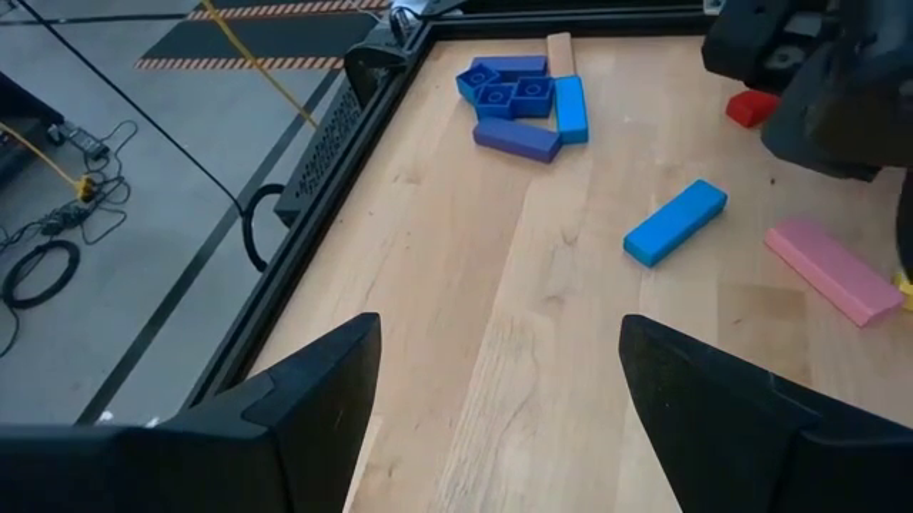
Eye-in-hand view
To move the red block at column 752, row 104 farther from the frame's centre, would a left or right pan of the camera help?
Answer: Left
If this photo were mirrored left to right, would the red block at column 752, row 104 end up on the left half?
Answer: Yes
